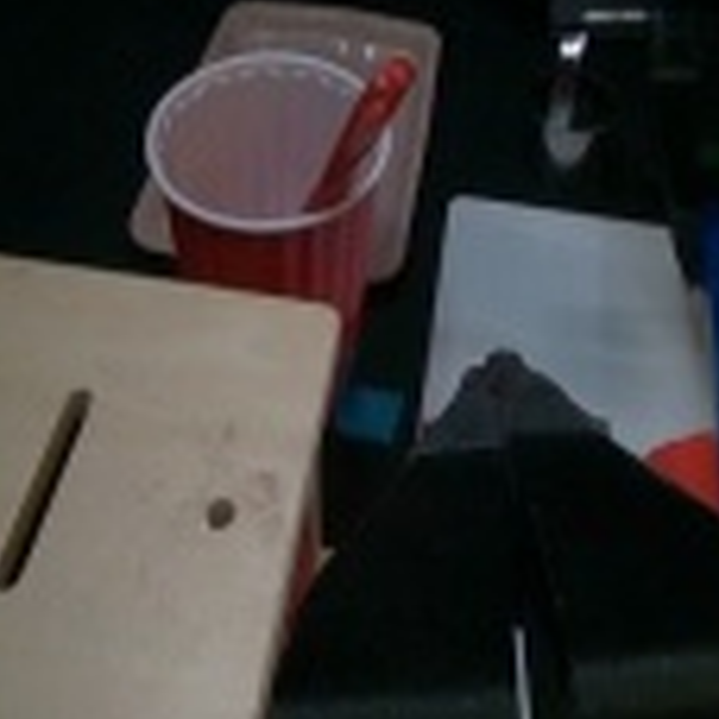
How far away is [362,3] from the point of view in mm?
669

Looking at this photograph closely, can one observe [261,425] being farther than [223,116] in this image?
No

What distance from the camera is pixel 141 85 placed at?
0.61 meters

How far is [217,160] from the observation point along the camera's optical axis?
1.502 feet

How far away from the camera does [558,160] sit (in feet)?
1.86

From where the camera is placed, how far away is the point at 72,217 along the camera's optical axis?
1.790 feet

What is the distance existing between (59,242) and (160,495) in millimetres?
252

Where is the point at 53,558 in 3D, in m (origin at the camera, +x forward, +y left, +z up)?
(0.302, 0.088, -0.043)

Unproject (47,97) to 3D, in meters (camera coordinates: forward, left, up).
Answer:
(0.607, 0.185, 0.118)

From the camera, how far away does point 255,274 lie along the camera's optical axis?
0.42 metres

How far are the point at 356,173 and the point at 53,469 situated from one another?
0.509ft

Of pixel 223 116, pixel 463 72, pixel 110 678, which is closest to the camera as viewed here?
pixel 110 678

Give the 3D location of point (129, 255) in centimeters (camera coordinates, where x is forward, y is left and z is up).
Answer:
(52.8, 11.8, 4.1)

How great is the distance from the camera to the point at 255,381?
34.2 centimetres

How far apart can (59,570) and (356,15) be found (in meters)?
0.42

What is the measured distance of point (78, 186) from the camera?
0.56m

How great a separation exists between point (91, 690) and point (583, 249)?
0.33 metres

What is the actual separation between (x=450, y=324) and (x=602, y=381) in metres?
0.08

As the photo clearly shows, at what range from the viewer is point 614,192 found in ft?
1.81

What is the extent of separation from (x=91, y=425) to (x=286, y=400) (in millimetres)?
62

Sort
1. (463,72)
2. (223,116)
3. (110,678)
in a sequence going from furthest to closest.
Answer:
1. (463,72)
2. (223,116)
3. (110,678)
